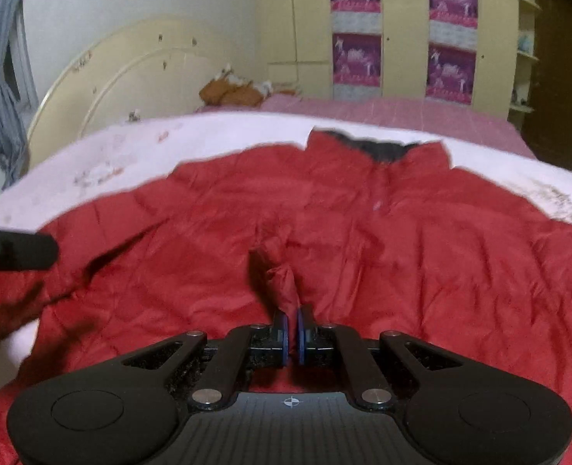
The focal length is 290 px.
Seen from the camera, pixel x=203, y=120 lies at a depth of 47.6 cm.
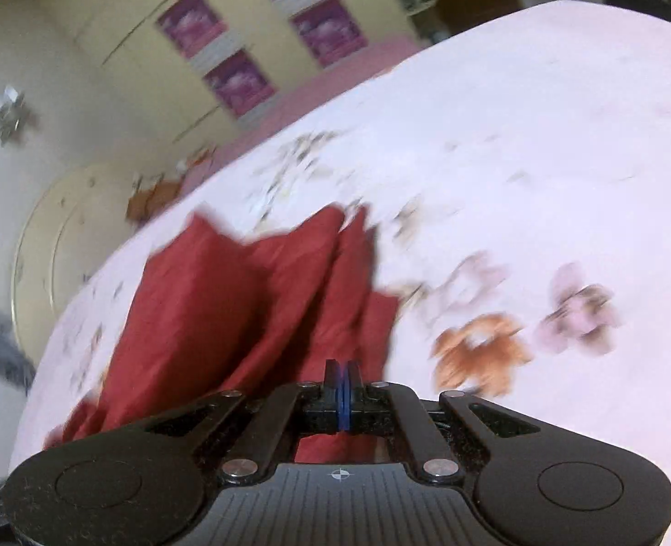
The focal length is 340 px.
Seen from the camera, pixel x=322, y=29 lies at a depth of 178.8 cm.
